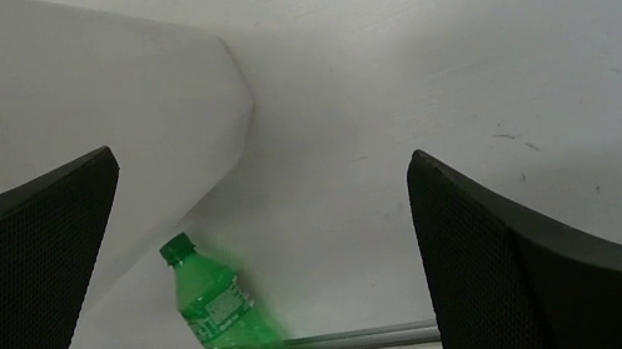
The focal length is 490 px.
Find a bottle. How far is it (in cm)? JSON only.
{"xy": [229, 327], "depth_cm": 43.9}
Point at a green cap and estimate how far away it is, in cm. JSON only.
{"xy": [179, 245], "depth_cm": 46.6}
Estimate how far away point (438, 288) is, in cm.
12.2
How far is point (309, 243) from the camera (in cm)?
45.3
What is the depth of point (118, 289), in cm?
55.0
